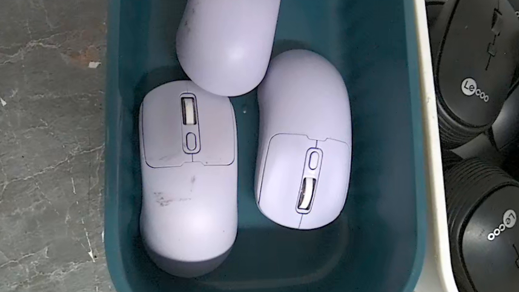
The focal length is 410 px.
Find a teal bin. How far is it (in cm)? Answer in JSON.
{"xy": [325, 283], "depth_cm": 25.6}
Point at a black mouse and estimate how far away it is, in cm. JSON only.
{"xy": [475, 28], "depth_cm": 24.3}
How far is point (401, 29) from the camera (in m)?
0.230
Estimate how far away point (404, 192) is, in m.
0.225
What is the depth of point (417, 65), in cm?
22.5
